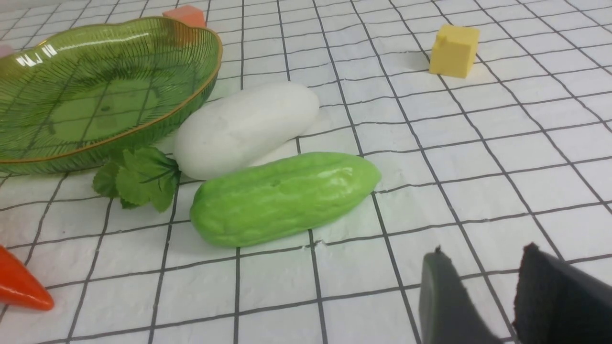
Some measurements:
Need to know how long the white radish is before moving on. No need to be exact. 0.13 m
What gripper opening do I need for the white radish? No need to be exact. 0.05 m
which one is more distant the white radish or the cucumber the white radish
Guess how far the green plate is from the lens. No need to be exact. 0.45 m
